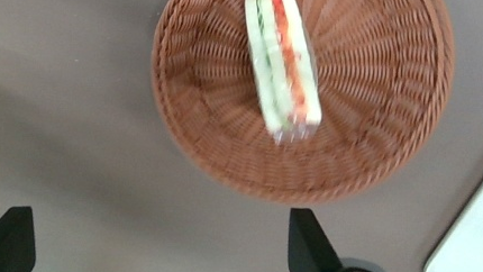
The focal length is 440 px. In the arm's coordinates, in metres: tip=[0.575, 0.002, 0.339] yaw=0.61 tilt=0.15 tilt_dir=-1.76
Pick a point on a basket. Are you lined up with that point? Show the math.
Basket: pixel (385, 14)
Going straight down, the gripper lands at: (215, 43)
Gap right in the image: about 0.174 m
Gap up in the image: about 0.034 m
Image right, in the arm's axes = (cos(yaw), sin(yaw)) = (cos(0.61), sin(0.61)) = (0.820, 0.573)
Image up, in the arm's axes = (-sin(yaw), cos(yaw)) = (-0.573, 0.820)
Move = gap right * image right + gap up * image up = 0.174 * (0.820, 0.573) + 0.034 * (-0.573, 0.820) = (0.123, 0.128) m
New position = tip + move = (0.575, 0.002) + (0.123, 0.128) = (0.698, 0.130) m
Distance to move = sqrt(0.123^2 + 0.128^2) = 0.178 m
Lined up (within 0.02 m)? 0.178 >= 0.02, so no
